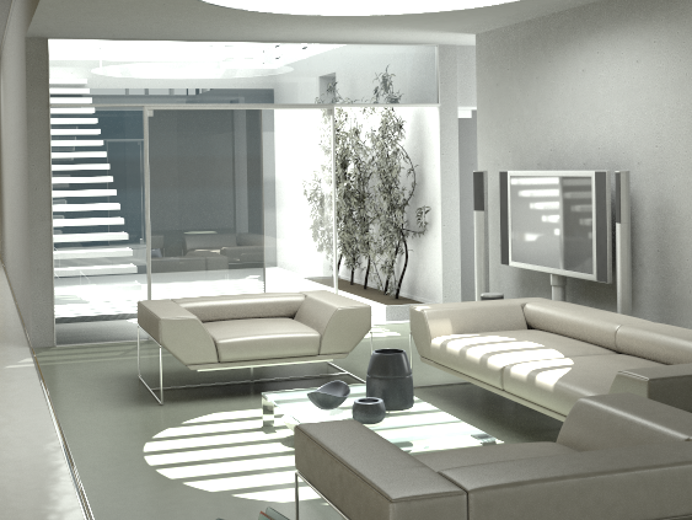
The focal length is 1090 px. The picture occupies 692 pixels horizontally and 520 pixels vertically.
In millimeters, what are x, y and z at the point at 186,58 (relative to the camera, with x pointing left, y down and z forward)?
(1450, -1828, 9764)

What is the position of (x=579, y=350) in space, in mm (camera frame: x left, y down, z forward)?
(-1375, 531, 6503)

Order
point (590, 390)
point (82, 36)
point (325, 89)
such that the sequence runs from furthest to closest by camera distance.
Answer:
point (325, 89) → point (82, 36) → point (590, 390)

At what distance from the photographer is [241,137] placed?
9.95 meters

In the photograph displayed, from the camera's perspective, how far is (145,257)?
9789 millimetres

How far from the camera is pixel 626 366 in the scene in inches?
234

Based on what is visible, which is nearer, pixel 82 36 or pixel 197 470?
pixel 197 470

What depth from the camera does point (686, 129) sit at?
699 centimetres

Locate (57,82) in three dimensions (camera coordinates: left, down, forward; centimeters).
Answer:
(253, -155, 941)

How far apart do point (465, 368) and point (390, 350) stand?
692 mm

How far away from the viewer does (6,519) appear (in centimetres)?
492

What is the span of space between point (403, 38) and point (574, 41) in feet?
7.23

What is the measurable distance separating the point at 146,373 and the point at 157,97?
2715 mm

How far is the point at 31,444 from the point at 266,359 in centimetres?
173

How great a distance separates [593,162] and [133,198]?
4085mm

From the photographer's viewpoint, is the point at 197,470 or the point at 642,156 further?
the point at 642,156

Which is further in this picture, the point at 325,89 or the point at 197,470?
the point at 325,89

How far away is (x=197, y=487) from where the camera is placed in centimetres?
536

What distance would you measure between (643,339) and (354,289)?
648 centimetres

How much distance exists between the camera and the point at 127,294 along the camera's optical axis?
9.76 metres

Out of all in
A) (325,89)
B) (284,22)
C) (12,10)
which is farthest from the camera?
(12,10)

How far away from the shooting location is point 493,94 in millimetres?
9505

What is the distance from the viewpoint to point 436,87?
34.7 ft
